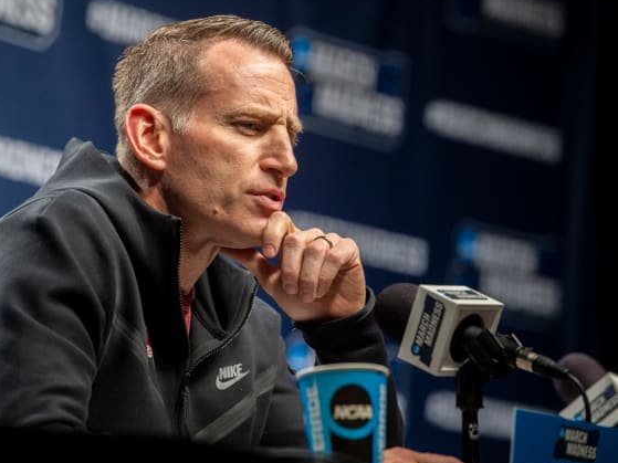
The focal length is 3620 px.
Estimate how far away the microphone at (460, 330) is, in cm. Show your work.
Edges: (378, 295), (567, 374)
Real size across the view ≈ 17.8 cm
Apparent size = √((567 - 378)² + (374 - 295)²) = 205 px
Depth = focal length × real size / apparent size = 3620 × 17.8 / 205 = 314.3 cm
